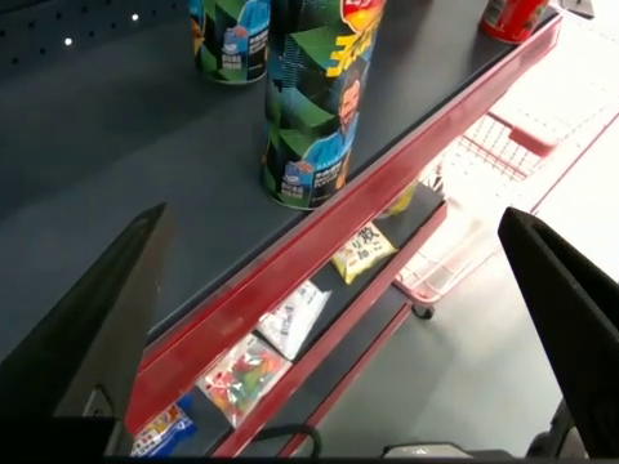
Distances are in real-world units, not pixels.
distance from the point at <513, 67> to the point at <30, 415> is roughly 0.598 metres
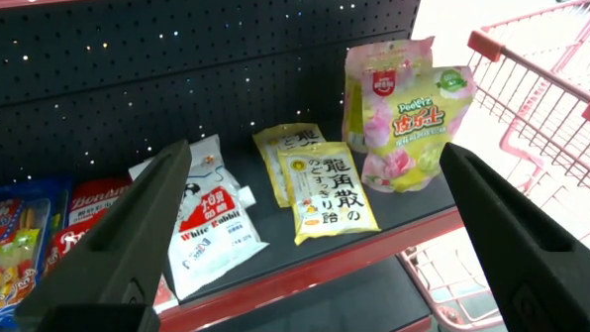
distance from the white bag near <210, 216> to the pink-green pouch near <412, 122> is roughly 0.332 metres
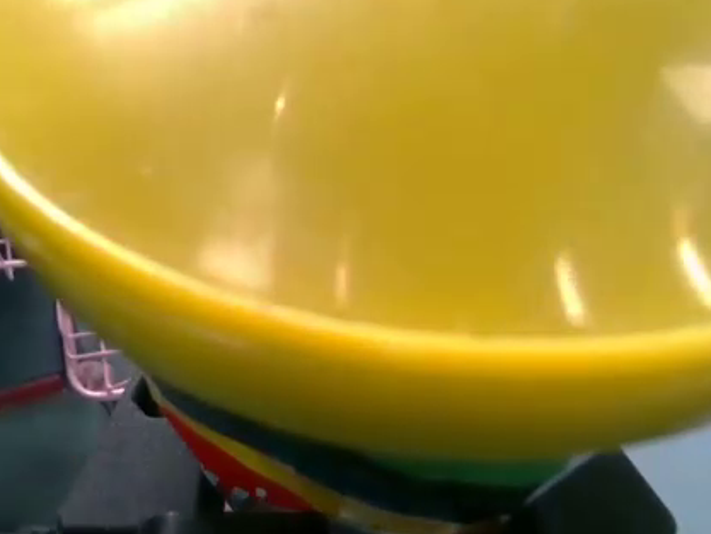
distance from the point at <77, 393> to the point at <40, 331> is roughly 0.124 metres
